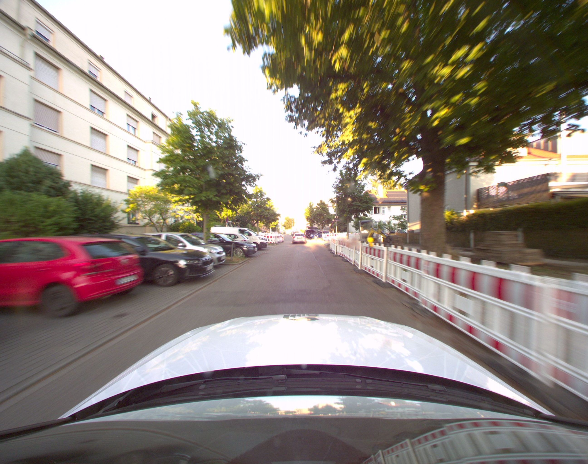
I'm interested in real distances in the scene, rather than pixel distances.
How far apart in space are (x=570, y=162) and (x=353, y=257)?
1798 cm

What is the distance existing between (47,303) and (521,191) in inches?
756

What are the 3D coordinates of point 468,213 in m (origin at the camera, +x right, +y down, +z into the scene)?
(10.00, -0.97, 12.95)

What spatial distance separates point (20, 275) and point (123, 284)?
5.07 feet

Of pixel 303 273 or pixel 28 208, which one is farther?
pixel 28 208

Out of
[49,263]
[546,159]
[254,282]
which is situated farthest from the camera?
[546,159]

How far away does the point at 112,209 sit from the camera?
1313 centimetres

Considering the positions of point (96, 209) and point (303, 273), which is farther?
point (96, 209)

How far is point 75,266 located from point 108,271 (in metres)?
0.50

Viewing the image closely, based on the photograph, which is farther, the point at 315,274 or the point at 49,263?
the point at 315,274

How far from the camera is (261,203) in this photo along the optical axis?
2589 cm

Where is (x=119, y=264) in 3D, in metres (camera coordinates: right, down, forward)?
(-3.82, 0.72, 4.69)

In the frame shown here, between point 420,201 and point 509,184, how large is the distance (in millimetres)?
9406

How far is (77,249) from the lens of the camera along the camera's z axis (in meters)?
4.24

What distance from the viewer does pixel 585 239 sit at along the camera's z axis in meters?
7.53

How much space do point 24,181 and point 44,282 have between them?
10.1 m

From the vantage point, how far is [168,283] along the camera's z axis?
20.5ft

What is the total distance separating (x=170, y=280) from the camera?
6.25 meters

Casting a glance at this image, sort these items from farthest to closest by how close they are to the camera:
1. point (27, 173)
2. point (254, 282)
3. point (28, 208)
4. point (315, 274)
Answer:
1. point (27, 173)
2. point (28, 208)
3. point (315, 274)
4. point (254, 282)

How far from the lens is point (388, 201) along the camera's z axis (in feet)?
125

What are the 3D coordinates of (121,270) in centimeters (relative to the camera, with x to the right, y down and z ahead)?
(-381, 85, 475)

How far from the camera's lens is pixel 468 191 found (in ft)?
50.6

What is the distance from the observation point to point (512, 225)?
396 inches
